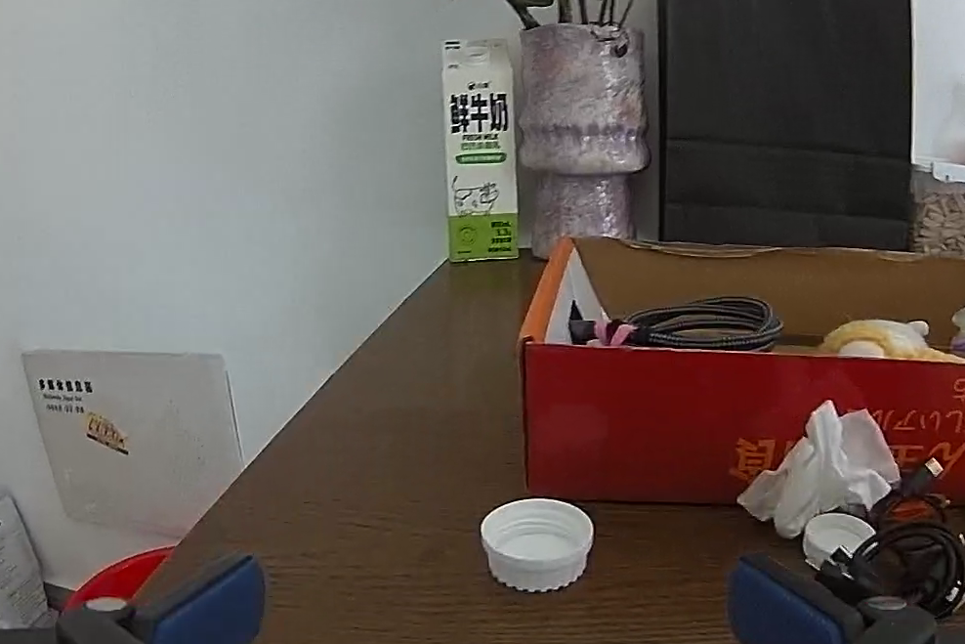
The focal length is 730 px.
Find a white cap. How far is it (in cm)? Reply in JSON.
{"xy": [535, 543], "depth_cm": 26.4}
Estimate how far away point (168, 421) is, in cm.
102.4
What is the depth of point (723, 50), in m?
0.632
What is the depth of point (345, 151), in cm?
83.8
